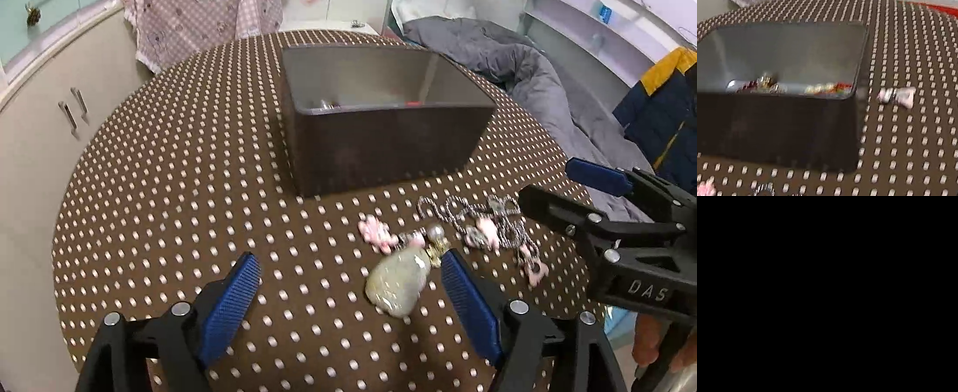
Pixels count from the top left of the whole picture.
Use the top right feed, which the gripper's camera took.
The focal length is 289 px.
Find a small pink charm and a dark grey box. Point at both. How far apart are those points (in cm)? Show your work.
Small pink charm: pixel (899, 95), depth ≈ 24.4 cm
Dark grey box: pixel (776, 122), depth ≈ 16.9 cm
Gap across the image ≈ 9.0 cm
Depth gap = 24.4 − 16.9 = 7.5 cm
Distance = √(gap across the image² + depth gap²) = √(9.0² + 7.5²) = 11.7 cm
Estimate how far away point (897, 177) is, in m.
0.193
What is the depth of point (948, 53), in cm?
30.1
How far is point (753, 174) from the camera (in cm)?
19.8
